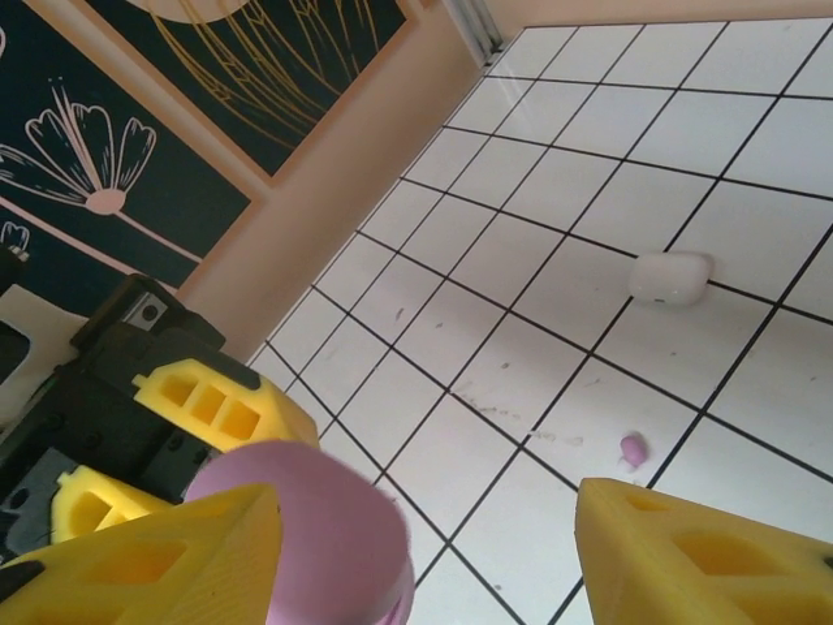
Query: The white case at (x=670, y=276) on the left side of the tool?
Result: nope
Query: The lid on the left side of the tool?
Result: yep
Query: What is the distance between the camera and the white case? A rough figure will do.
Result: 42 cm
Query: how about the lid, up or down from the tool axis in the gripper cam?
Result: down
